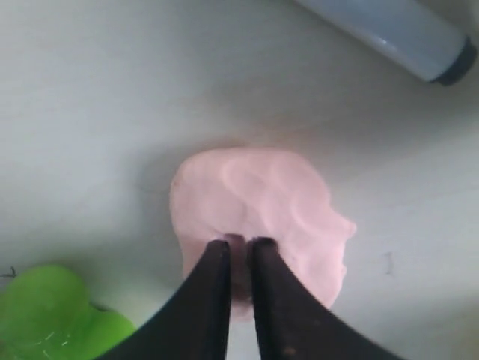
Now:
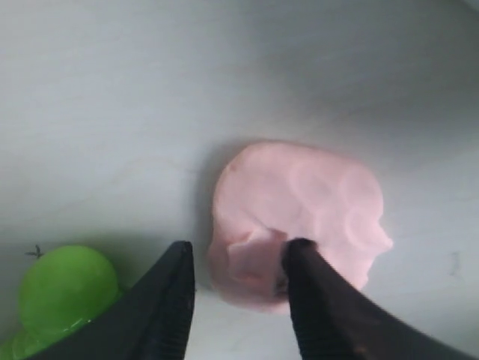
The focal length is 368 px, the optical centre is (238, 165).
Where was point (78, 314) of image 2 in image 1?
[51, 328]
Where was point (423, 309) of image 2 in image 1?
[366, 306]
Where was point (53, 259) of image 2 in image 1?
[27, 278]
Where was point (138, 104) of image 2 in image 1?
[100, 135]
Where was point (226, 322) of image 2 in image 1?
hidden
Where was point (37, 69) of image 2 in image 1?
[9, 107]
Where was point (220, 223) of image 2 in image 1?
[177, 237]
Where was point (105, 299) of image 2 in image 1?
[76, 314]
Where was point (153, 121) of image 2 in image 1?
[115, 149]
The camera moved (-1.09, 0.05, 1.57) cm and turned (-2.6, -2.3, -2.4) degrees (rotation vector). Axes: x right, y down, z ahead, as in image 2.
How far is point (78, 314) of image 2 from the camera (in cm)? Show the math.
In image 1: (51, 328)
Lens distortion: small
Corrected for the turn = (51, 328) rotated by (2.6, 2.3, 2.4) degrees = (66, 298)
Shift in y = 298 - 314 = -16 px
Pixels from centre = 298 - 165 = 133 px
Depth = (focal length × move down - pixels from centre × move ahead) / shift = (368 × 0.05 - 133 × 1.57) / (-16) = (18.4 - 208.81) / (-16) = -190.41 / (-16) = 11.9 cm
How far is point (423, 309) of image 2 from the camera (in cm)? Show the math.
In image 1: (366, 306)
Lens distortion: small
Corrected for the turn = (366, 306) rotated by (2.6, 2.3, 2.4) degrees = (375, 295)
Shift in x = 375 - 423 = -48 px
Pixels from centre = 375 - 238 = 137 px
Depth = (focal length × move right - pixels from centre × move ahead) / shift = (368 × (-1.09) - 137 × 1.57) / (-48) = (-401.12 - 215.09) / (-48) = -616.21 / (-48) = 12.8 cm
